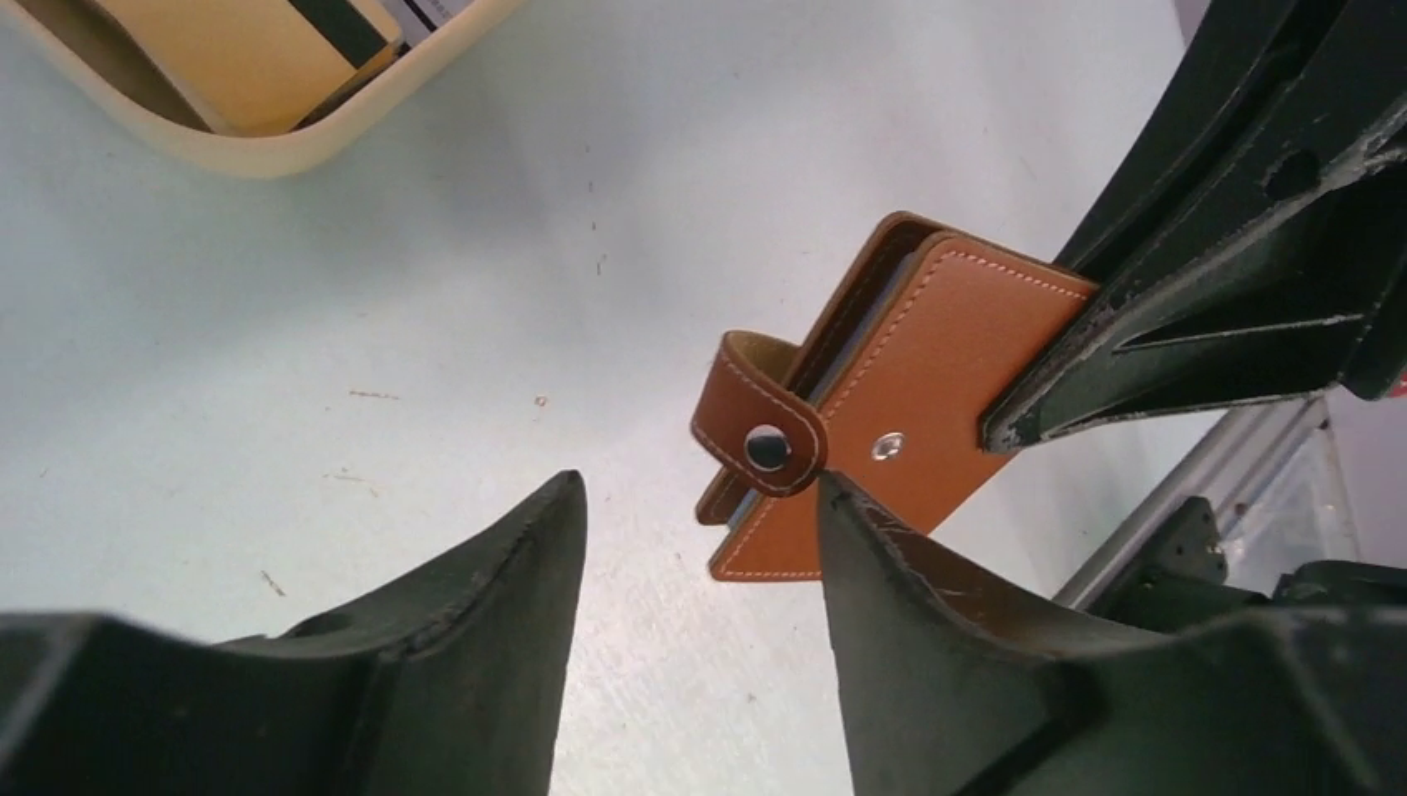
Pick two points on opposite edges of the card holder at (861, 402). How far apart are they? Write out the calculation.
Real size ≈ 10.0 cm
Opposite edges: (701, 522), (1054, 268)
Apparent size = √((1054 − 701)² + (522 − 268)²) = 435 px
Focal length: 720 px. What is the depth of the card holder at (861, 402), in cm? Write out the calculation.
Distance from the camera = focal length × real size / apparent size = 720 × 10.0 / 435 = 16.6 cm
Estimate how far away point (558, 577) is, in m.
0.12
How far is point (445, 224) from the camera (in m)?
0.25
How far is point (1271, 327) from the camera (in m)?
0.15
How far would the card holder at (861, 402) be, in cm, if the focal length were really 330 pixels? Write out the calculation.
Distance from the camera = focal length × real size / apparent size = 330 × 10.0 / 435 = 7.6 cm
